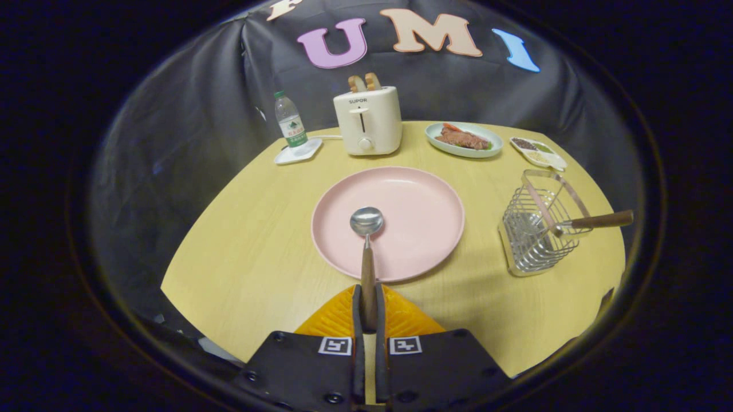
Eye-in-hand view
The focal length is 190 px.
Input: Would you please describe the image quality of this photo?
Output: The scene is evenly lit and fairly clear, with fisheye distortion and dark edges.
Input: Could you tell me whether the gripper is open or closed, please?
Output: Closed on a handle
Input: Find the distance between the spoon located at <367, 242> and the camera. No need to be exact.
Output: 213 millimetres
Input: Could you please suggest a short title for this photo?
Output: Breakfast table setup
